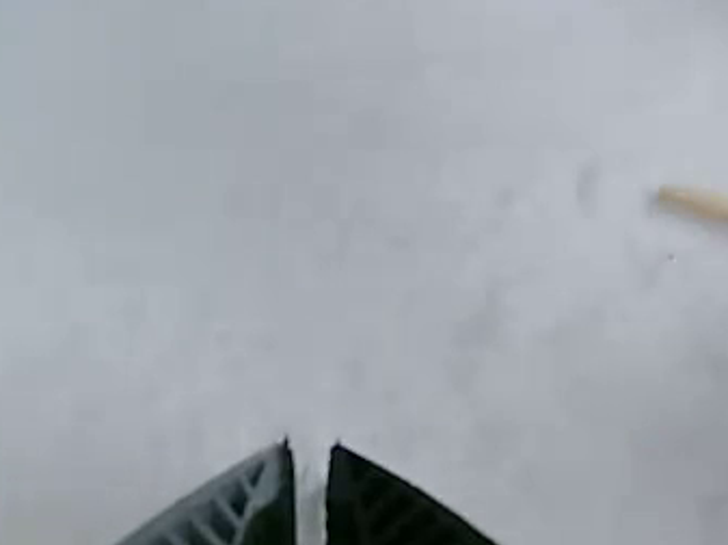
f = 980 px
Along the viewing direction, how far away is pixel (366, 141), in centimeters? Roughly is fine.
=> Around 24 cm
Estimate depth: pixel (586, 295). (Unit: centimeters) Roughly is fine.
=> Around 21 cm
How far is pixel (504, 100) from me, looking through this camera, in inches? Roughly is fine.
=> Around 9 in
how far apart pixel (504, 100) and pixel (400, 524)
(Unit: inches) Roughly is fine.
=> Around 6 in
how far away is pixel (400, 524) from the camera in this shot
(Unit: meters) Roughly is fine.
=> Around 0.12 m
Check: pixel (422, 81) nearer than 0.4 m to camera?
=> Yes
